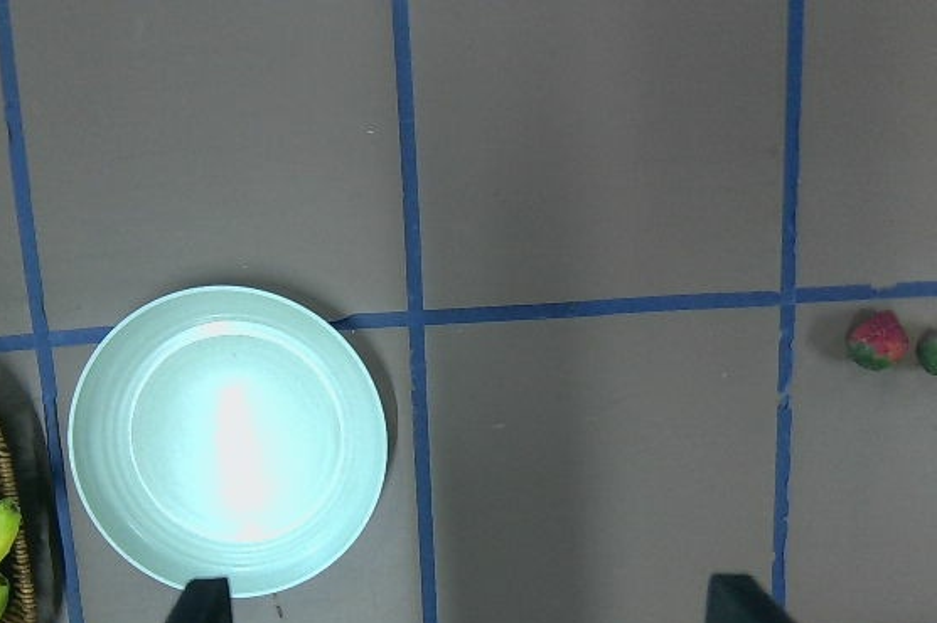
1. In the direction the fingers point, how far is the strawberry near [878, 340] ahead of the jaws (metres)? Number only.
0.339
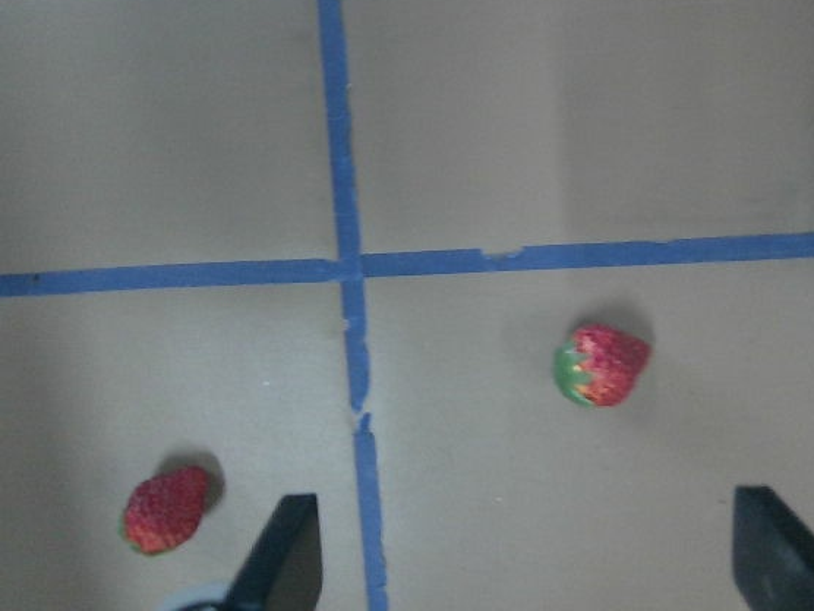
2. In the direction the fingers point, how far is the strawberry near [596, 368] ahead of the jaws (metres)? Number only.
0.092
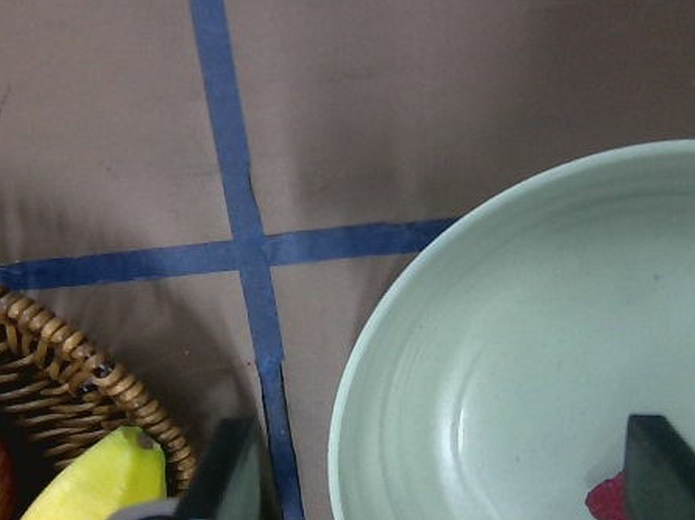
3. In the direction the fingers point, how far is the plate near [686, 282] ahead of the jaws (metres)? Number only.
0.062
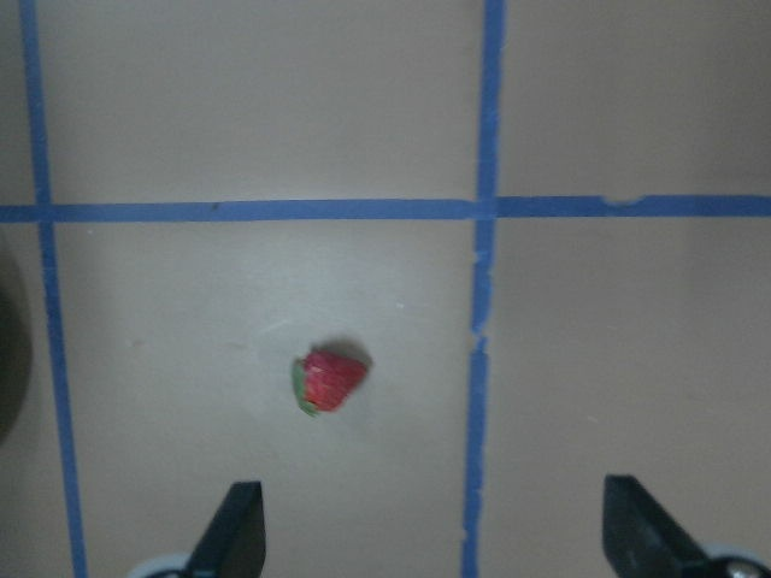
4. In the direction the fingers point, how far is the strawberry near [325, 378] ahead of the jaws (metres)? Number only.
0.118
